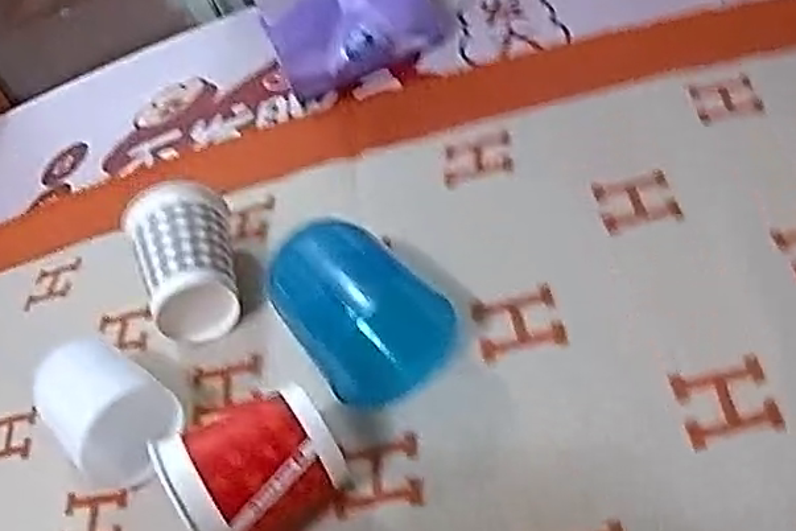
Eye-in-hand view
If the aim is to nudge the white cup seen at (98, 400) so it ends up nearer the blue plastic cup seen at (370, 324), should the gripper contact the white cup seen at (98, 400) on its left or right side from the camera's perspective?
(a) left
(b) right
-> a
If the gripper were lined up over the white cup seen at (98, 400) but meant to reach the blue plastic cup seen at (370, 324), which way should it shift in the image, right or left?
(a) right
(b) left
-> a
